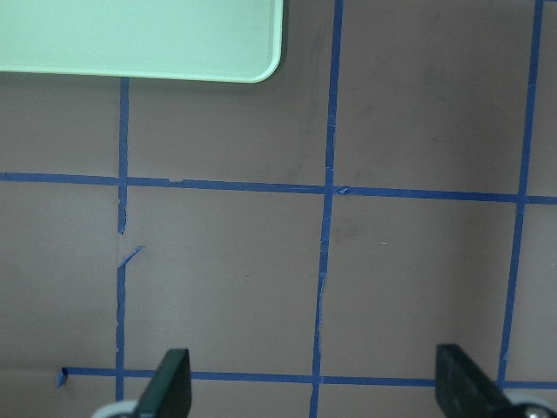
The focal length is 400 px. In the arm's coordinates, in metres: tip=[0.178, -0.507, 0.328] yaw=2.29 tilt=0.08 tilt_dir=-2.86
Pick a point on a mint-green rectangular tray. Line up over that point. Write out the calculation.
Mint-green rectangular tray: pixel (186, 39)
Going straight down, the gripper lands at: (283, 249)
Offset right in the picture ≈ -0.105 m
Offset up in the picture ≈ 0.245 m
Picture right, in the arm's axes = (cos(yaw), sin(yaw)) = (cos(2.29), sin(2.29)) = (-0.659, 0.752)
Picture up, in the arm's axes = (-sin(yaw), cos(yaw)) = (-0.752, -0.659)
Move = offset right × picture right + offset up × picture up = -0.105 × (-0.659, 0.752) + 0.245 × (-0.752, -0.659) = (-0.115, -0.240) m
Goal = tip + move = (0.178, -0.507) + (-0.115, -0.240) = (0.063, -0.747) m
Length of the move = √((-0.115)² + (-0.240)²) = 0.266 m
Lined up before the move (within 0.02 m)? 0.266 ≥ 0.02, so no
